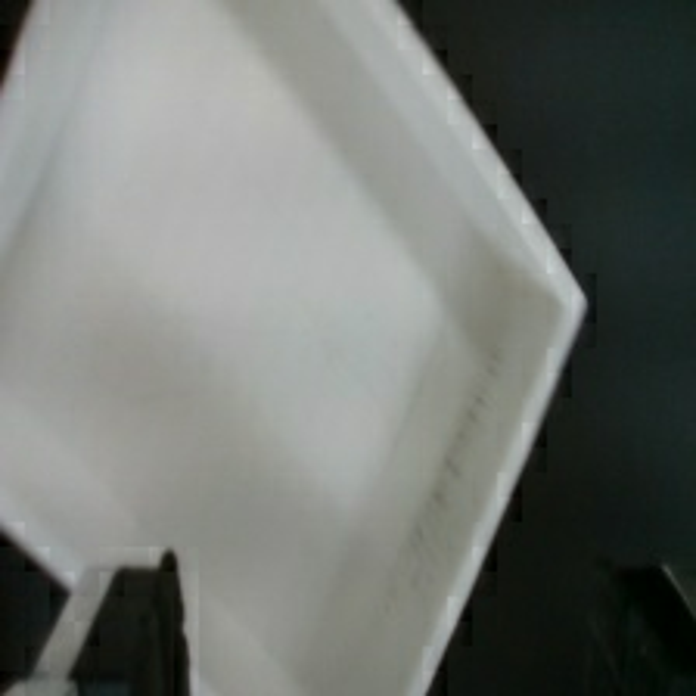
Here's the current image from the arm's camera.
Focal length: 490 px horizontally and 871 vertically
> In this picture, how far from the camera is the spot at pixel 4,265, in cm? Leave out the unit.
16.0
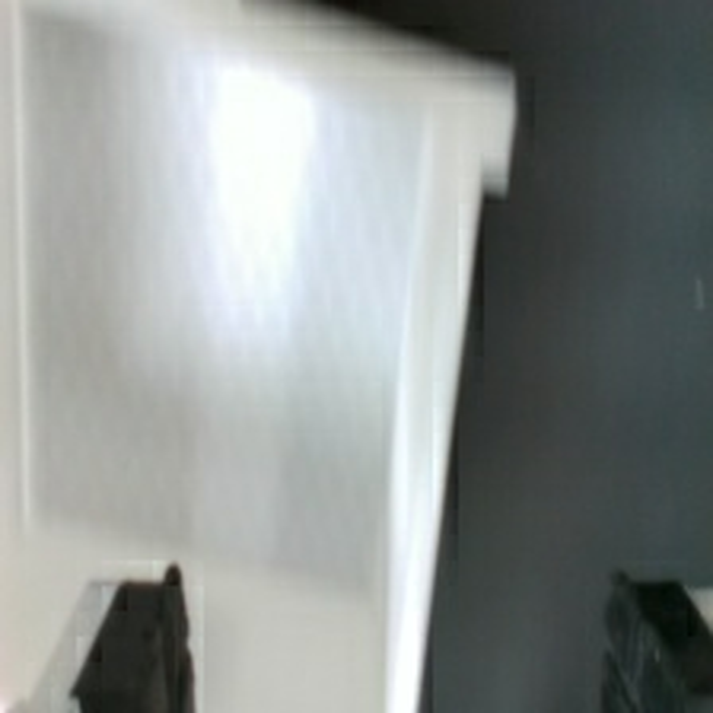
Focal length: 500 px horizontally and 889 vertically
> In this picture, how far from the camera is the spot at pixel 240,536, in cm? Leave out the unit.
14.3
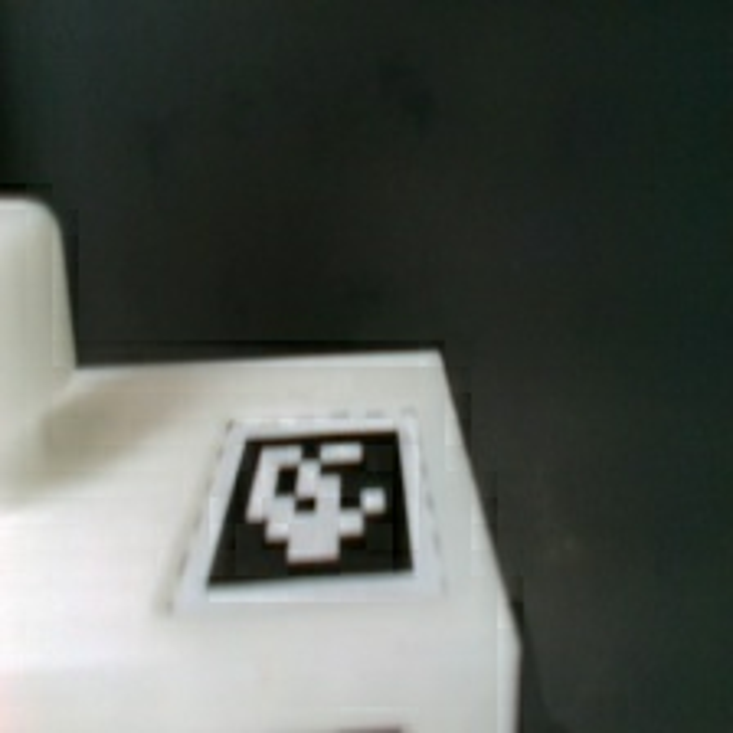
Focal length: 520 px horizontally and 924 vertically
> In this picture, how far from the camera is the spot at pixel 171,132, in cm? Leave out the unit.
13.1
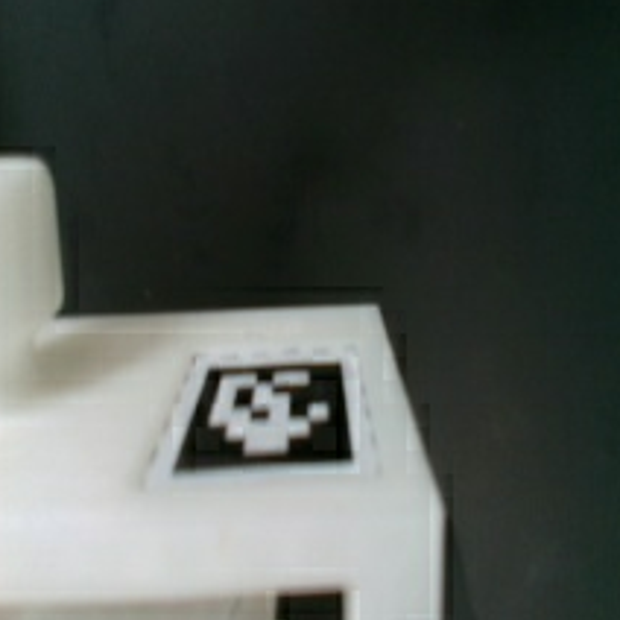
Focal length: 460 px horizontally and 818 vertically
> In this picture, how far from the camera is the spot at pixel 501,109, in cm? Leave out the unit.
12.3
